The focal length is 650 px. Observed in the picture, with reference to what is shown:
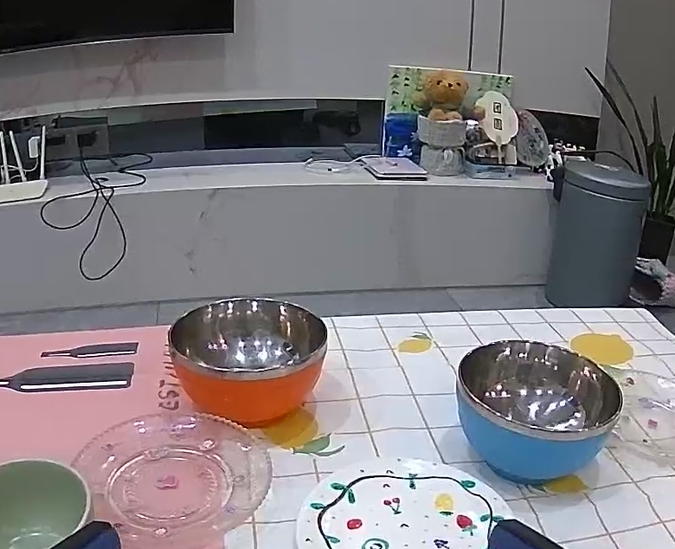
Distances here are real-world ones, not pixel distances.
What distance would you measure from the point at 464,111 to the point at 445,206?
32.9 cm

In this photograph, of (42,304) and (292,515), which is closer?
(292,515)

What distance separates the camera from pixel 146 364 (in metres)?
0.59

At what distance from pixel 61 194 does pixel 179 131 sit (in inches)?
16.32

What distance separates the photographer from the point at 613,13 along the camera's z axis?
6.117ft

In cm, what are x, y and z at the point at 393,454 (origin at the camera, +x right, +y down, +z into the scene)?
(4.4, 13.8, 48.8)

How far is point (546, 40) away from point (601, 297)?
819 mm

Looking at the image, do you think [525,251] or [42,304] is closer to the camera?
[42,304]

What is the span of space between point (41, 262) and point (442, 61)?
1258 millimetres

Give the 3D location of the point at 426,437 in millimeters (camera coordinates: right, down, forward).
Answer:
(73, 131, 510)

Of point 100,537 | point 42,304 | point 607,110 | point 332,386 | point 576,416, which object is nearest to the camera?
point 100,537

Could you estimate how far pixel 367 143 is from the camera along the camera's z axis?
6.362 feet

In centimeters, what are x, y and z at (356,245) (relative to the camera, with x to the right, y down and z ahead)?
(5.0, -7.8, 172.6)

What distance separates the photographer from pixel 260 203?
5.353 feet

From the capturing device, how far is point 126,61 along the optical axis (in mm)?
1663

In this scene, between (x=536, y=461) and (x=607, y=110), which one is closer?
(x=536, y=461)

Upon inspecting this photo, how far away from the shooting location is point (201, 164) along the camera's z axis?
1832 mm

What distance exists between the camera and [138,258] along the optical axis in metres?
1.60

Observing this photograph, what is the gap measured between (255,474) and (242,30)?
1.51 m

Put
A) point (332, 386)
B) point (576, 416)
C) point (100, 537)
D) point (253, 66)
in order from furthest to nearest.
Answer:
point (253, 66) → point (332, 386) → point (576, 416) → point (100, 537)

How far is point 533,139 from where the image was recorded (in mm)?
1909

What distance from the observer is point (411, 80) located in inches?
71.82

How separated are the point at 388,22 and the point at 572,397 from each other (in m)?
1.53
